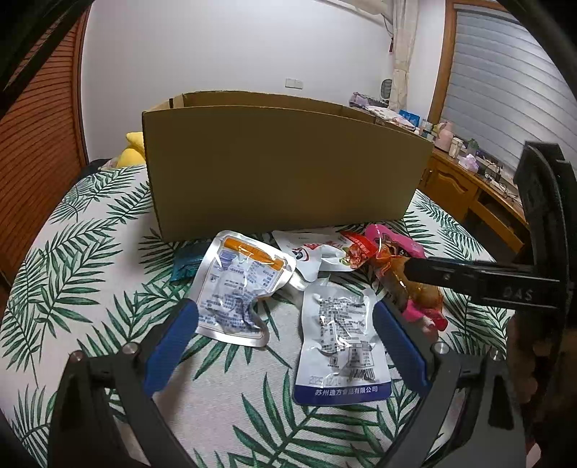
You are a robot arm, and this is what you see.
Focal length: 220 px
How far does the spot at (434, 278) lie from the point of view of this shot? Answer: 5.2 in.
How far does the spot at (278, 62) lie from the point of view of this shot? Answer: 58.2 in.
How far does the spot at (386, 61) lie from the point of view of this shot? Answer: 64.1 in.
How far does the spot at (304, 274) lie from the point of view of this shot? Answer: 6.7 in.
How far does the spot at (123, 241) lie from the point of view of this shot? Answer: 7.2 in.
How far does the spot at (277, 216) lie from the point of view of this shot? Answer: 8.5 in.
